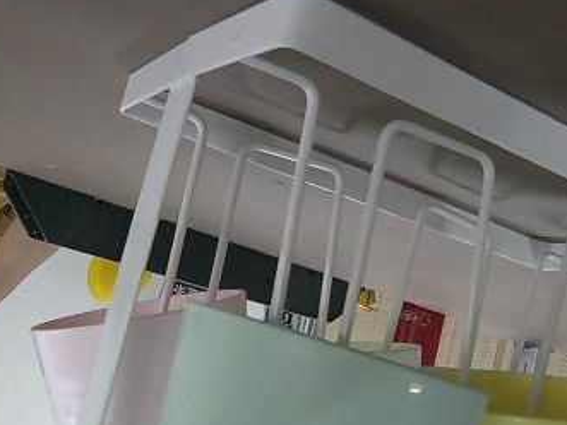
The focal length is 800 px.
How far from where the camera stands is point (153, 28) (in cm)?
24.0

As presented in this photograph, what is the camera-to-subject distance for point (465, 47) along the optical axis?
195 mm

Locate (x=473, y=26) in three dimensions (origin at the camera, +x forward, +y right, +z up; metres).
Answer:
(0.183, 0.044, 0.043)

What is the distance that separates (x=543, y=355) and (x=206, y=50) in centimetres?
14.4

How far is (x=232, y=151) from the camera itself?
0.314 m

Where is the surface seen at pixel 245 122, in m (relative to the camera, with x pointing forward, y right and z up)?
(0.318, -0.015, 0.036)

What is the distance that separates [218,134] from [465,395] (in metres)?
0.172

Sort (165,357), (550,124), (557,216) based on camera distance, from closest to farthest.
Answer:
(550,124) < (165,357) < (557,216)

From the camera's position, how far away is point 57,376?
25.8cm

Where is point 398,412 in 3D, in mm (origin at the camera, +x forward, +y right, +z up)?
(159, 23, -40)

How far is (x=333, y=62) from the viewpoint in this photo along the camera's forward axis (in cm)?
18.7

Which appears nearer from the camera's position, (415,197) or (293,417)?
(293,417)

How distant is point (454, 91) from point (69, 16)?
0.121 metres

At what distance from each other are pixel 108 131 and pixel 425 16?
0.245 metres

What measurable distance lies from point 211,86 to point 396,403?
15.5 cm

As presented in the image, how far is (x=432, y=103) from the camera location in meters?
0.201

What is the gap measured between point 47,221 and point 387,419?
53.8 centimetres

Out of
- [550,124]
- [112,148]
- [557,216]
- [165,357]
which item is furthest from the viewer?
[112,148]

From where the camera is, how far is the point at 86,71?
0.302m

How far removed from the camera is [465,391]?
6.57 inches

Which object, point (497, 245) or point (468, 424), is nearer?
point (468, 424)

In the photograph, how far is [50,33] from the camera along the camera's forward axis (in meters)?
0.269

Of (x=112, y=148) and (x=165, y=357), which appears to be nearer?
(x=165, y=357)
